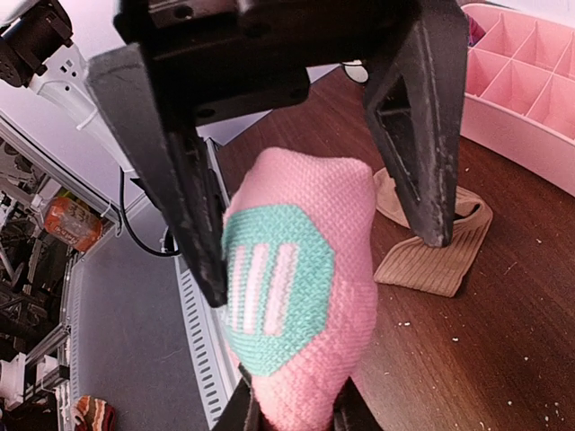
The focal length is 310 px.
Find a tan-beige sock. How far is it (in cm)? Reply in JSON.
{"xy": [414, 265], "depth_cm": 28.0}
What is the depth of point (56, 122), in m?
0.489
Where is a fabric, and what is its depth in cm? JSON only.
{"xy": [300, 321], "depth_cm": 6.7}
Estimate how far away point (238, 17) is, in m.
0.069
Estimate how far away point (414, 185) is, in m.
0.103
